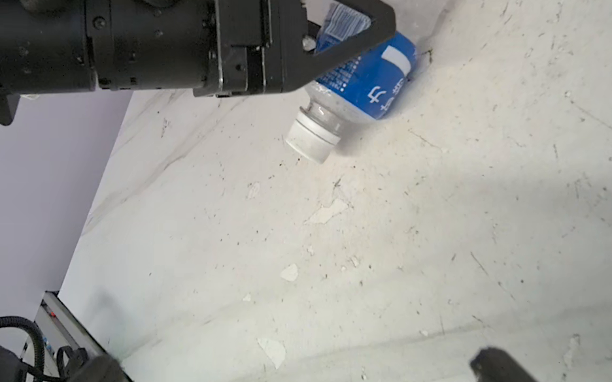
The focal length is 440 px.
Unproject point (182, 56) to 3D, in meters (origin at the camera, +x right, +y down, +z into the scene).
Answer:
(-0.061, -0.062, 0.207)

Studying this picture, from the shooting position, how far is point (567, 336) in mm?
188

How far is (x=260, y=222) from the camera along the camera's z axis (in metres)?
0.351

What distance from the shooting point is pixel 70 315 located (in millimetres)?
595

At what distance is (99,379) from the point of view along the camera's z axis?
93 mm

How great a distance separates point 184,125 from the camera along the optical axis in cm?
51.2

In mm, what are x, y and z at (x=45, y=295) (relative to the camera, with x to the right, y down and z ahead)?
(-391, 141, 678)

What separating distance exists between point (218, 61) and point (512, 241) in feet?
0.524

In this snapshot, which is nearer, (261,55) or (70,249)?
(261,55)

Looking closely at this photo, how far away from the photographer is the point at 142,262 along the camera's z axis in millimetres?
482

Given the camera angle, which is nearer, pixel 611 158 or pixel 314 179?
pixel 611 158

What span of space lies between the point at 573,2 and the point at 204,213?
32.5 cm

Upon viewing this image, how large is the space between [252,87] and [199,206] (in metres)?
0.245

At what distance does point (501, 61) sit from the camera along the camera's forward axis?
0.776 ft

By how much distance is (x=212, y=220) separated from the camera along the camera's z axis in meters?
0.404

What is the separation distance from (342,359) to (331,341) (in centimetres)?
1.3

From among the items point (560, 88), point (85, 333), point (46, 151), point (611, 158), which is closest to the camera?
point (611, 158)

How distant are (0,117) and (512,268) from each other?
0.250 metres

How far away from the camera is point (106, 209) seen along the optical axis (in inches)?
24.22

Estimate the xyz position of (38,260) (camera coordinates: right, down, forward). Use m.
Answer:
(-0.400, 0.092, 0.667)

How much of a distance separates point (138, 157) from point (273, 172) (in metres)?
0.306

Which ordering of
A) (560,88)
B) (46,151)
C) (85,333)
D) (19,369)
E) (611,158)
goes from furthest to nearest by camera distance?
(46,151) → (85,333) → (19,369) → (560,88) → (611,158)

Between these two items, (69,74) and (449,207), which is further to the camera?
(449,207)
